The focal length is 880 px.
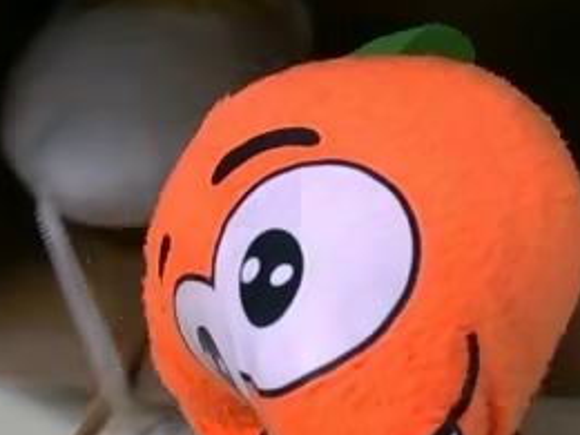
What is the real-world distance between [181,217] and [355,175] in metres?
0.022

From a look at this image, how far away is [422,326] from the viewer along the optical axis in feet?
0.222

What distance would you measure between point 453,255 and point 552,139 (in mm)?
18

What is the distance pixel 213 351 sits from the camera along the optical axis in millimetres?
84

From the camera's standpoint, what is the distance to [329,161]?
3.00 inches

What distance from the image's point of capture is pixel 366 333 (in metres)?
0.068

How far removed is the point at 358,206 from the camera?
7.2 cm

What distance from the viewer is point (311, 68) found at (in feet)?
0.291

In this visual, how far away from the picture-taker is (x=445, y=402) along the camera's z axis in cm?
6.6

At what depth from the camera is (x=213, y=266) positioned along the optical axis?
81 mm

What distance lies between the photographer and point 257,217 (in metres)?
0.078

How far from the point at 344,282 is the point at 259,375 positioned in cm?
1.1

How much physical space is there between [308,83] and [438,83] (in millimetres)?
12

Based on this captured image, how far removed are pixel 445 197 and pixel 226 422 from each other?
0.123 ft

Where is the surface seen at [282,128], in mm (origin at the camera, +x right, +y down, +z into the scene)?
(-1, -8, 82)

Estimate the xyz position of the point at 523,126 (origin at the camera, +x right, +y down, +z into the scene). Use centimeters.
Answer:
(2.0, -0.8, 7.9)

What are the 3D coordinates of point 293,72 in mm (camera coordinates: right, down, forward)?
(0, -14, 89)
